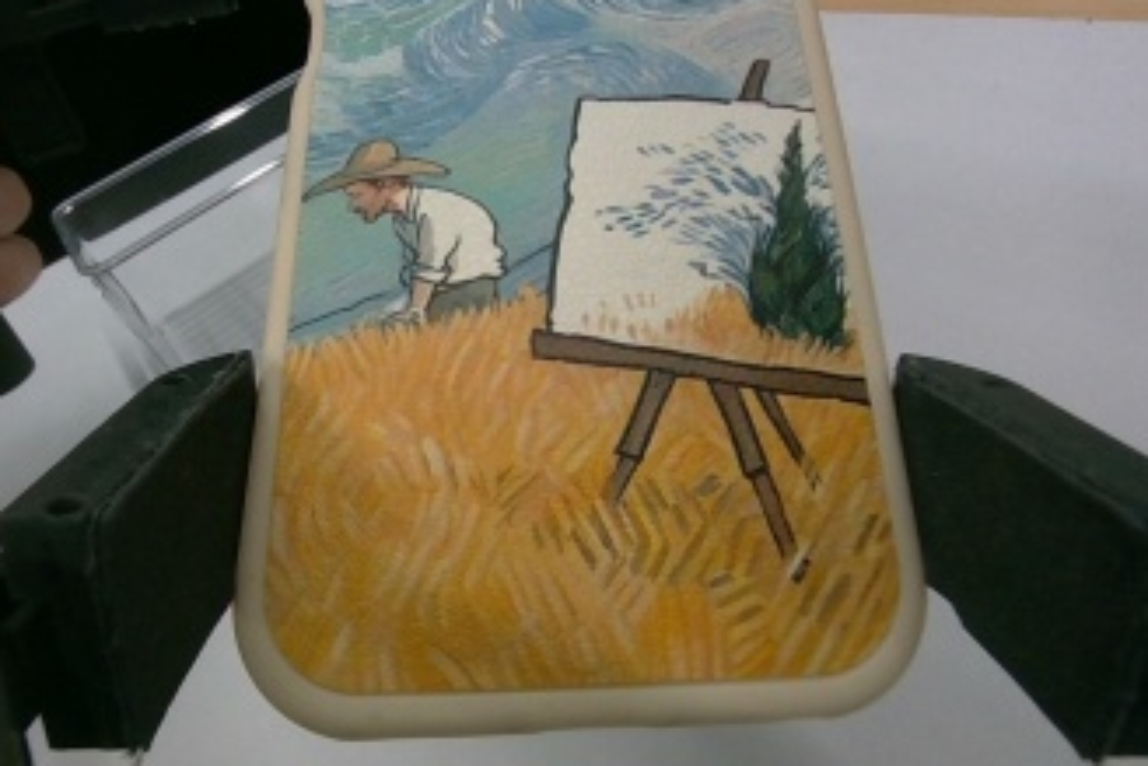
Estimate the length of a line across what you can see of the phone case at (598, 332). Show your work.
Physical size ≈ 7.0 cm
Opposite edges: (267, 332), (876, 332)
Size in the image = 876 − 267 = 609 px
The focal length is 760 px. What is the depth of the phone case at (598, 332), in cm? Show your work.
Depth = focal length × physical size ÷ size in the image = 760 × 7.0 ÷ 609 = 8.7 cm
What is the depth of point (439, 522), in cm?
8.1
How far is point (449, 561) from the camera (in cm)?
7.9
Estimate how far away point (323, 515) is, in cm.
8.1
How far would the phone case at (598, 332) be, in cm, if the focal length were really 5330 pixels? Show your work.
Depth = focal length × physical size ÷ size in the image = 5330 × 7.0 ÷ 609 = 61.3 cm
